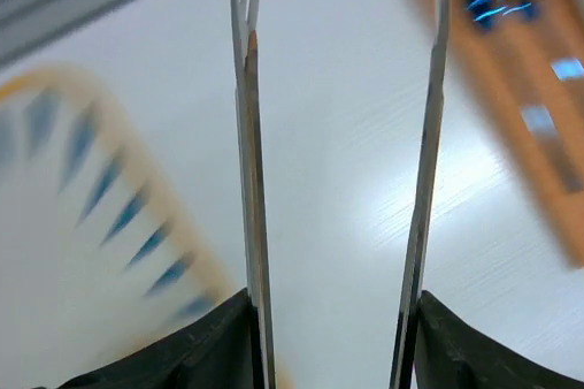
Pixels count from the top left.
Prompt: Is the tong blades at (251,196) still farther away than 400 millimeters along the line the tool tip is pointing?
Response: Nope

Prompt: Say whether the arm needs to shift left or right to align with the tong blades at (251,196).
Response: Hmm, left.

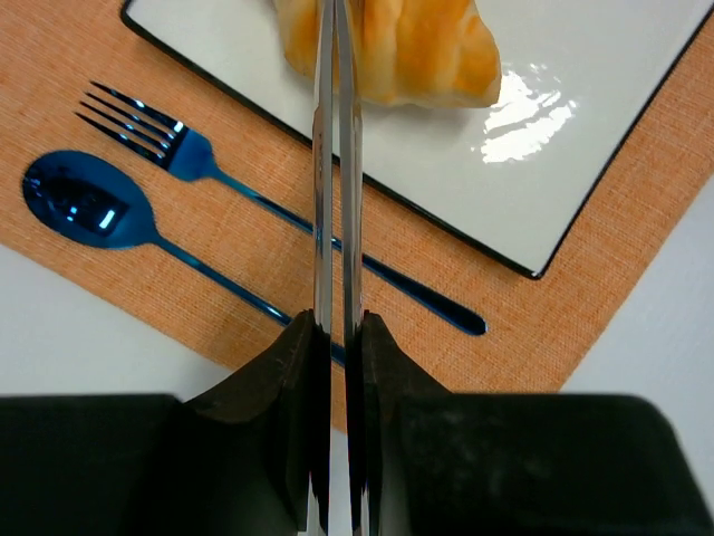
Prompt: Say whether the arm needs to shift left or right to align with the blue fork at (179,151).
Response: Hmm, left.

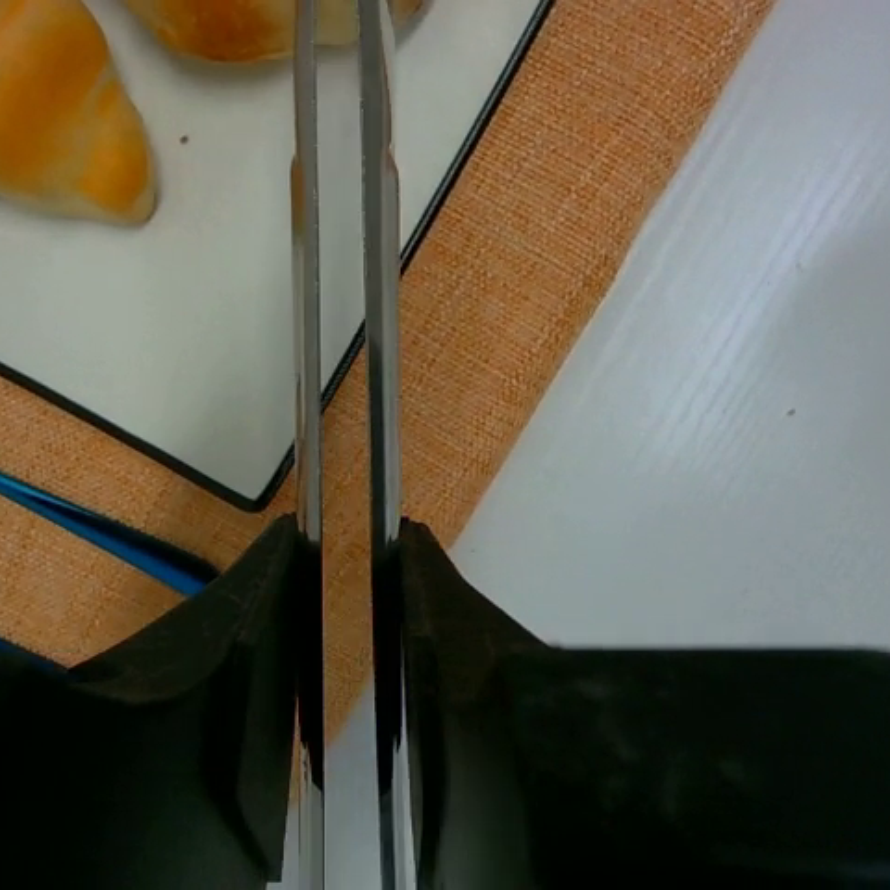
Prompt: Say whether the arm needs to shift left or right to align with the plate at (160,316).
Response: Hmm, left.

